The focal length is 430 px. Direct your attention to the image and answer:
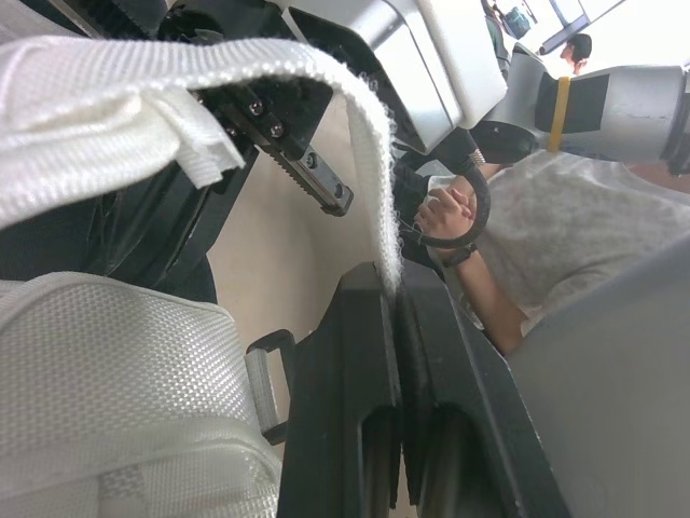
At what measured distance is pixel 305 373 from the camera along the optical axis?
2.45 inches

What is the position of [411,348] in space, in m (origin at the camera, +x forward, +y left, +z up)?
(0.064, -0.010, -0.014)

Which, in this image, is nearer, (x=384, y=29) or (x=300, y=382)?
(x=300, y=382)

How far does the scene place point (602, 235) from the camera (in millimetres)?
781

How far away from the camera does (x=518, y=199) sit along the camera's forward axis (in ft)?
2.890

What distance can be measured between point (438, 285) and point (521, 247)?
847mm

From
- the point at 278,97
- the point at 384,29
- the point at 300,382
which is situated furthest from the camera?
the point at 278,97

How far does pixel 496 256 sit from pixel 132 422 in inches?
34.37

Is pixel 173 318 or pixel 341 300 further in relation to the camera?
pixel 173 318

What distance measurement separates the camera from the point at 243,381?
139 millimetres

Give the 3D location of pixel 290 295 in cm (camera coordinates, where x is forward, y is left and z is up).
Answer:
(19.8, 2.6, -1.8)

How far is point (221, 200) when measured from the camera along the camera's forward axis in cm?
12.6

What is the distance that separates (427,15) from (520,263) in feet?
2.766

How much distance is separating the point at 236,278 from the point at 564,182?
0.821 m

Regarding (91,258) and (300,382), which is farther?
(91,258)

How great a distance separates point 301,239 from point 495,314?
0.738 m

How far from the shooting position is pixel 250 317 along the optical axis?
0.571 feet

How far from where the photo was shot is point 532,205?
858mm

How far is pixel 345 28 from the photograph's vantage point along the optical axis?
3.44 inches

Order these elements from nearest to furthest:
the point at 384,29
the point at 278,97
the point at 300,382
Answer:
the point at 300,382, the point at 384,29, the point at 278,97

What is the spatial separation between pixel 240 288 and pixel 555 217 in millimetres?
793

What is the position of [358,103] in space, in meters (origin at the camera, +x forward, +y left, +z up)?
(0.074, -0.002, 0.027)

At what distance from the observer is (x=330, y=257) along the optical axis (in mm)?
233
